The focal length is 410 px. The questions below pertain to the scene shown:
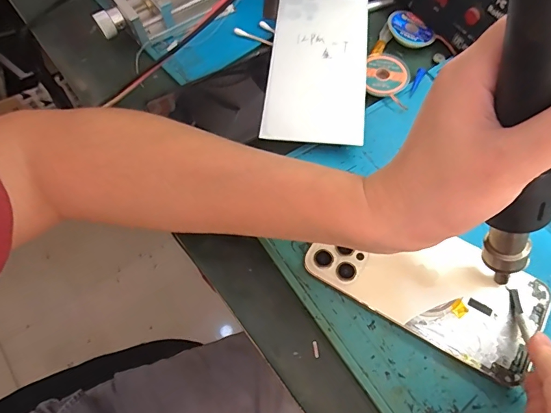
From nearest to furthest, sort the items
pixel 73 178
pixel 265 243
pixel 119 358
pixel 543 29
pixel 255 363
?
pixel 543 29 → pixel 73 178 → pixel 265 243 → pixel 255 363 → pixel 119 358

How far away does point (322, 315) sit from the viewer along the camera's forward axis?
10.60 inches

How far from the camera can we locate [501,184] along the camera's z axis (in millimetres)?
167

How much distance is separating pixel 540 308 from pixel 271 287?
18.3 cm

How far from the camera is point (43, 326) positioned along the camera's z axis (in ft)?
3.356

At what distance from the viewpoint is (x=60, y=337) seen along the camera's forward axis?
3.364 ft

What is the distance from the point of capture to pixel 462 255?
0.913 feet

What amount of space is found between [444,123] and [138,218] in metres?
0.190

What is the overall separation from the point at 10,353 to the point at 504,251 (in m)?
1.136

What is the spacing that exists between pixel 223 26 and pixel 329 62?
10.9 cm

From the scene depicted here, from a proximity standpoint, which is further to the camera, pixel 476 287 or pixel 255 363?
pixel 255 363

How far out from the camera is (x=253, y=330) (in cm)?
26.7

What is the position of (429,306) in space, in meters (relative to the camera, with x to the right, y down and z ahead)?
(0.104, 0.067, 0.261)

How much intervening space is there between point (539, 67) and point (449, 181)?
2.15 inches

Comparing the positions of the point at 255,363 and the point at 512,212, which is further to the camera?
the point at 255,363

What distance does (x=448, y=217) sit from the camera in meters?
0.184

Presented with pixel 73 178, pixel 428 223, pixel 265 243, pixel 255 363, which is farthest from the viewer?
pixel 255 363

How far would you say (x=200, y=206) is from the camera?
0.242m

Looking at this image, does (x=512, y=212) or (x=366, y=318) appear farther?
(x=366, y=318)

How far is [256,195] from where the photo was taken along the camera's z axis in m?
0.222

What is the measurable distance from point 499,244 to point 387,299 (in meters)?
0.078

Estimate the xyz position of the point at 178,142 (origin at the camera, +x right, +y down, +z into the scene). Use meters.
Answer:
(-0.055, -0.037, 0.242)

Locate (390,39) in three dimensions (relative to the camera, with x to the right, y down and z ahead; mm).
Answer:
(109, -156, 380)
